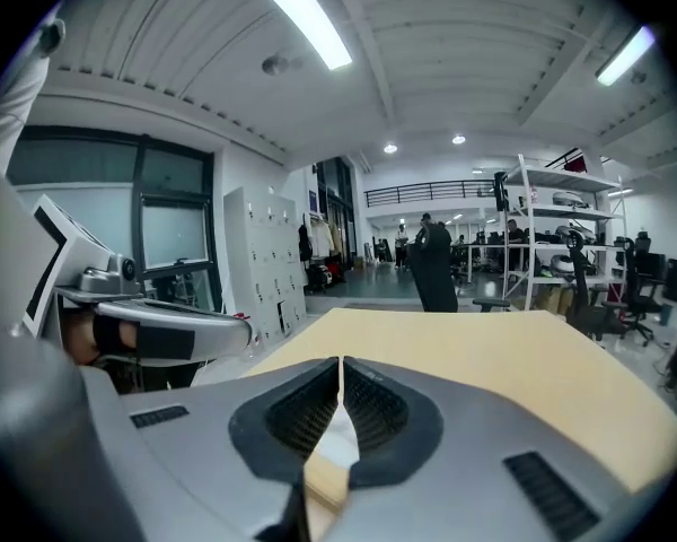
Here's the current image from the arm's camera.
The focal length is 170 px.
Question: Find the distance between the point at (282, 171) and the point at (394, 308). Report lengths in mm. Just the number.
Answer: 2882

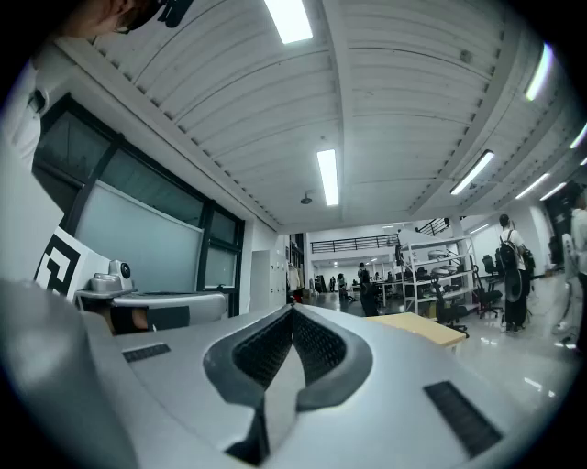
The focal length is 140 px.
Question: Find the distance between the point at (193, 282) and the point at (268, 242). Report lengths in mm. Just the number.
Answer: 1941

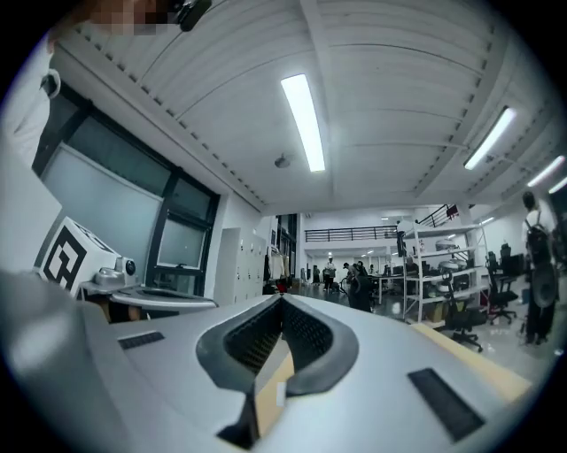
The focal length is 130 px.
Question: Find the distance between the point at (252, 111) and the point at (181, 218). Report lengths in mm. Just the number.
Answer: 1802

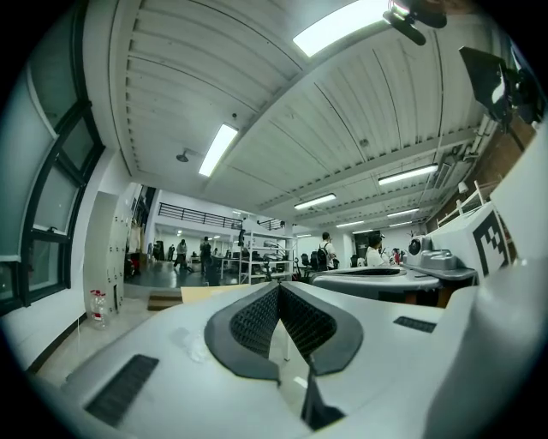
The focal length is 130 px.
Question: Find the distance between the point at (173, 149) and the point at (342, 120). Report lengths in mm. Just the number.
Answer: 2648

